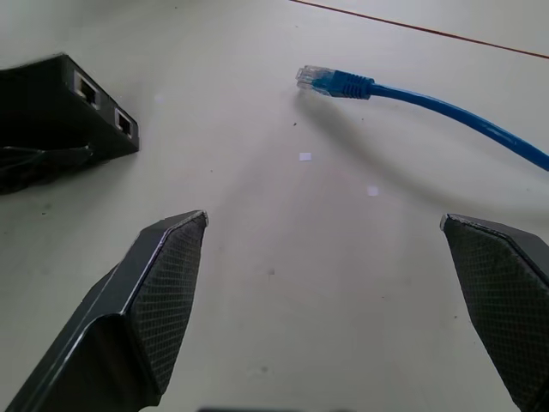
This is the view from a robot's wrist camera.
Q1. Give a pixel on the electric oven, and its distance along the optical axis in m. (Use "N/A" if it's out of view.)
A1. N/A

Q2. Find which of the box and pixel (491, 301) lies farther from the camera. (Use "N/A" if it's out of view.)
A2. Checking the box against pixel (491, 301), the farther from the camera turns out to be the box.

